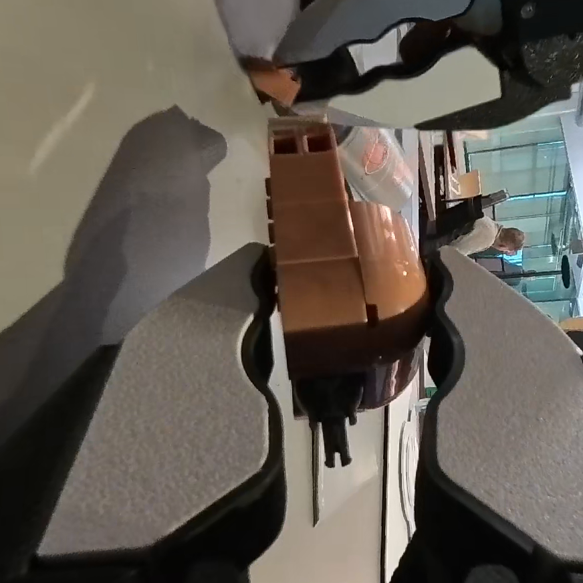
### Let me know whether the surface at (4, 462) is farther from the camera than 2 inches. Return JSON.
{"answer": true}

### The surface at (184, 123) is how far from the camera? Answer in inches. Return JSON.
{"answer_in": 6.6}

### which of the surface at (30, 180) and the surface at (47, 558) does the camera see from farther away
Return JSON.
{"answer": "surface at (30, 180)"}

### Give the depth of the surface at (42, 77) relative to the camera. Answer in inches. Return JSON.
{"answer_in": 4.6}

### is the surface at (187, 219) closer than 3 inches to the camera
Return JSON.
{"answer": false}

